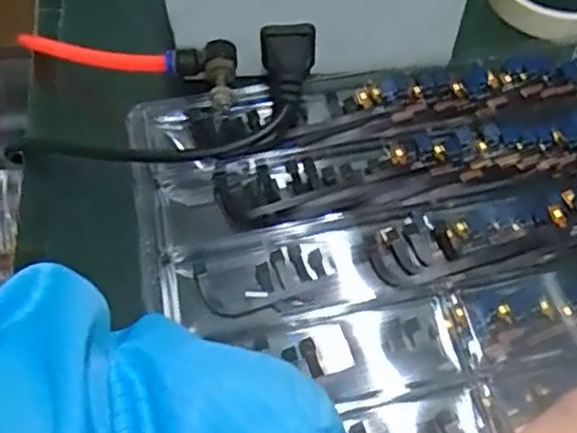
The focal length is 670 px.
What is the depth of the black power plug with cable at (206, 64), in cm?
35.4
